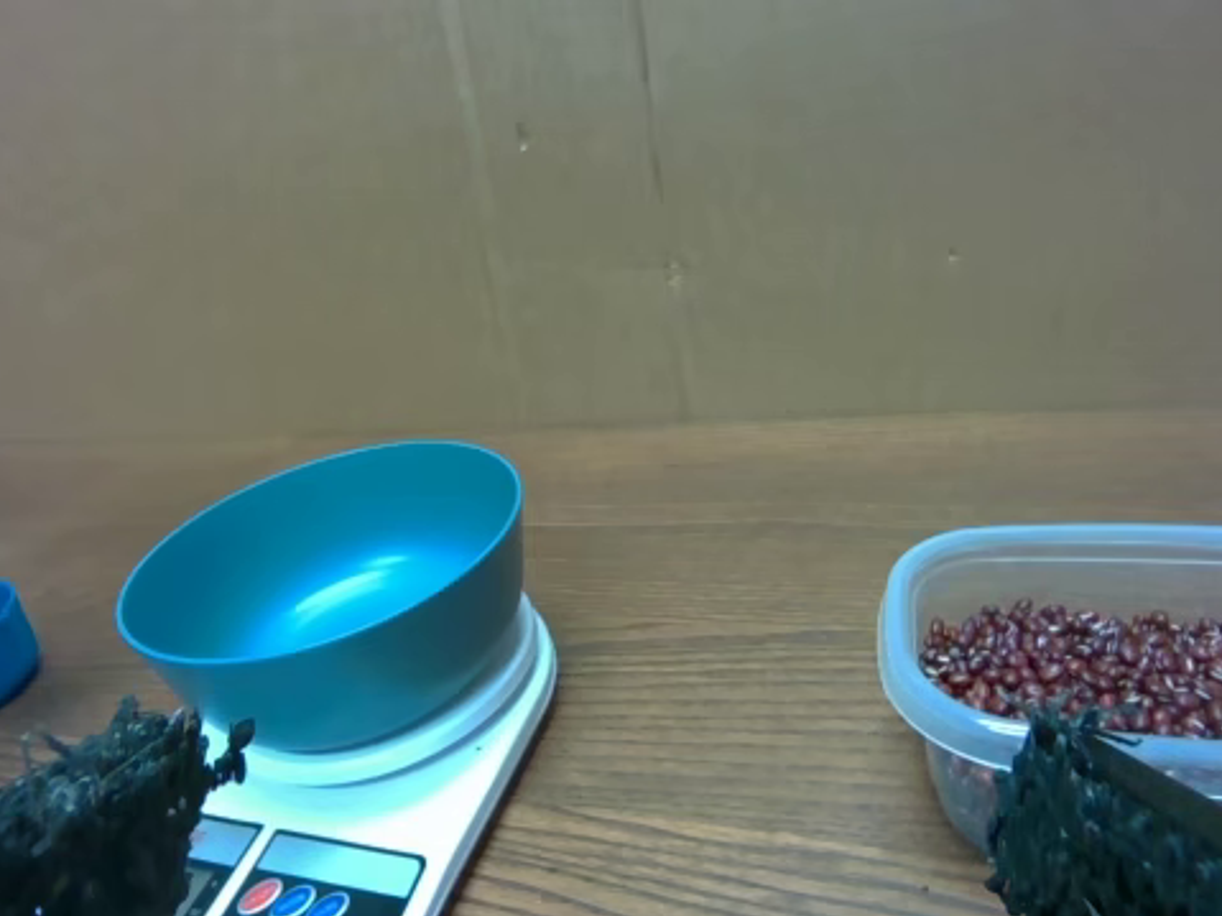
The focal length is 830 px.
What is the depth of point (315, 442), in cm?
75.4
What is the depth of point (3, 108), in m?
0.714
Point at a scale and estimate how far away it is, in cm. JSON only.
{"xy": [343, 838], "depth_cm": 30.4}
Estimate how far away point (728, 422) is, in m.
0.651
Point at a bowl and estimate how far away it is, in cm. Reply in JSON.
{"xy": [320, 603], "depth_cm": 41.1}
